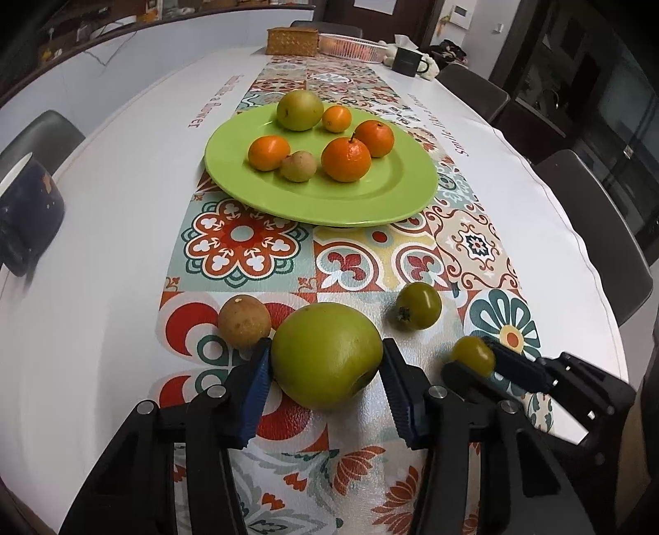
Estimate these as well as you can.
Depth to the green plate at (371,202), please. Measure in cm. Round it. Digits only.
18
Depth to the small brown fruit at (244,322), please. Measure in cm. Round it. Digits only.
11
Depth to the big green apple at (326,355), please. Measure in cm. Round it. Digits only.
9
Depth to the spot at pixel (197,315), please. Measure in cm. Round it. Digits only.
13
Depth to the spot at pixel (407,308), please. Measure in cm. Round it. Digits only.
14
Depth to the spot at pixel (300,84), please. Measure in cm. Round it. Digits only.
36
